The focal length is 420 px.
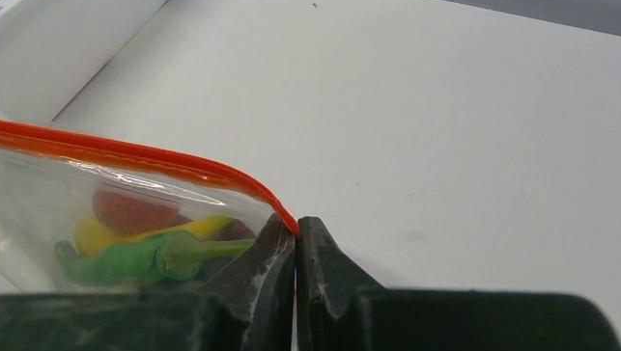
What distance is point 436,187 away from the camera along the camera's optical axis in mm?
390

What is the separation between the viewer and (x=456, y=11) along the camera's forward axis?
538 millimetres

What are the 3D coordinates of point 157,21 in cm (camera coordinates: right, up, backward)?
(-21.6, 21.8, -58.0)

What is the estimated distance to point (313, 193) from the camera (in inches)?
15.64

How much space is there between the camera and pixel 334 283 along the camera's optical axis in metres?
0.084

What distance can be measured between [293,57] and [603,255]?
0.377 meters

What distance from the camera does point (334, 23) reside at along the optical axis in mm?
544

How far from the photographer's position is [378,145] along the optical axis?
1.392 ft

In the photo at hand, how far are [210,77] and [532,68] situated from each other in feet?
1.226

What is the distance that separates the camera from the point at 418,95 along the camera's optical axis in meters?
0.458

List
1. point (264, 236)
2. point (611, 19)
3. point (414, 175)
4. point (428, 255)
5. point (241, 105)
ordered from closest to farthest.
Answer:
point (264, 236)
point (428, 255)
point (414, 175)
point (241, 105)
point (611, 19)

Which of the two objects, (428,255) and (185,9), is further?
(185,9)

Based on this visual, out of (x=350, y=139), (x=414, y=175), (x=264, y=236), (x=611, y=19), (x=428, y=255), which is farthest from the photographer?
(x=611, y=19)

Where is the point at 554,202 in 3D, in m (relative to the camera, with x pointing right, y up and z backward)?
(0.217, -0.024, -0.372)

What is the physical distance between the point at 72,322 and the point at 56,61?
1.668 feet

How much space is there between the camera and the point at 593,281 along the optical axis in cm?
33.0

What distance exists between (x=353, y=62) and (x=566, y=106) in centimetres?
23.3

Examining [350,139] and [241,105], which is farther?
[241,105]

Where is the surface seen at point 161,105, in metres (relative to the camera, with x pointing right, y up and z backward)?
(-0.174, 0.082, -0.484)

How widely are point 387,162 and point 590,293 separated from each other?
0.196 meters

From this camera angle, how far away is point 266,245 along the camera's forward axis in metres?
0.112

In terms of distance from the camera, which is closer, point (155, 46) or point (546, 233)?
point (546, 233)

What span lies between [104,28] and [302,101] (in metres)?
0.263
